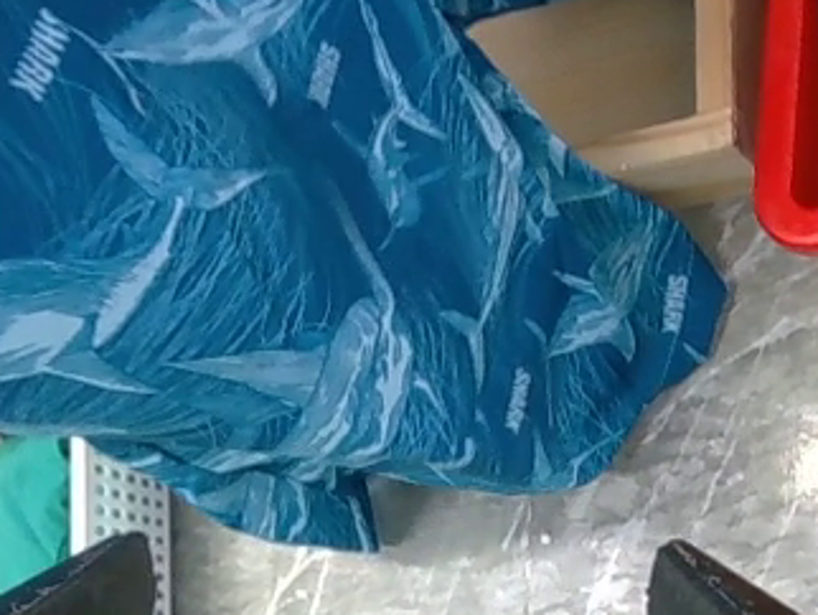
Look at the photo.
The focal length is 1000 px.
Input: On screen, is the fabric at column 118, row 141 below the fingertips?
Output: No.
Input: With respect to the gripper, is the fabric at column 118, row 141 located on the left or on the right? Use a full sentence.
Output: To reach the fabric at column 118, row 141, the hand has to go left.
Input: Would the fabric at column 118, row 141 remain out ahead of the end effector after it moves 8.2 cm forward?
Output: yes
